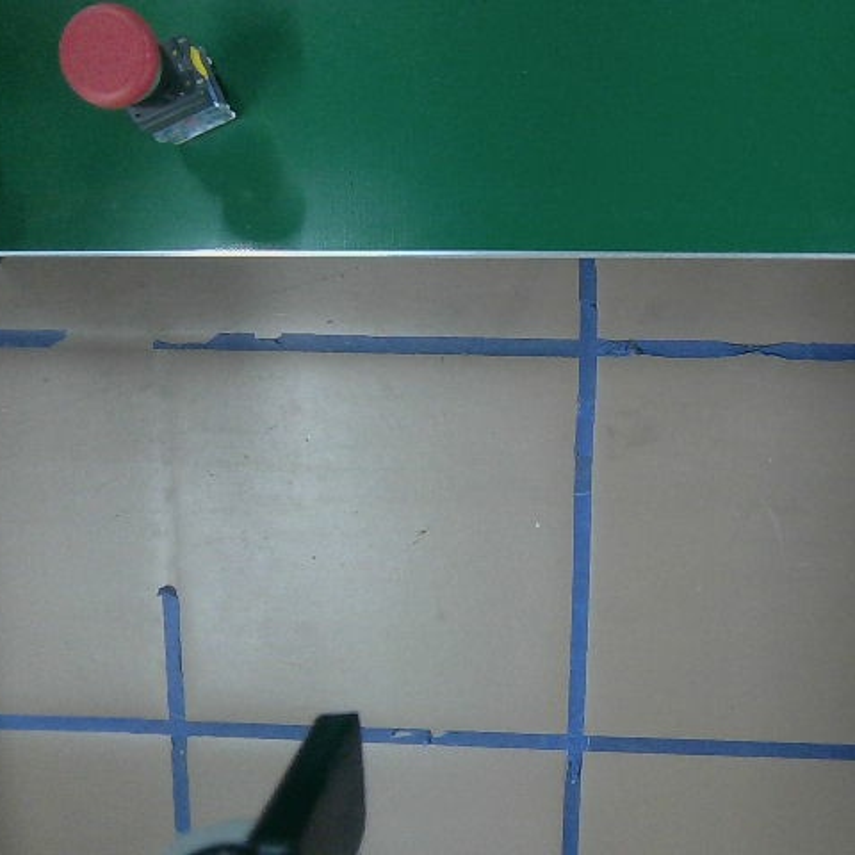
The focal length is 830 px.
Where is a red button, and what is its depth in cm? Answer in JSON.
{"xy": [109, 48], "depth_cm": 32.8}
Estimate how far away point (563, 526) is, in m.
0.484
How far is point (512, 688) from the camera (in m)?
0.500
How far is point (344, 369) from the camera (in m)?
0.475
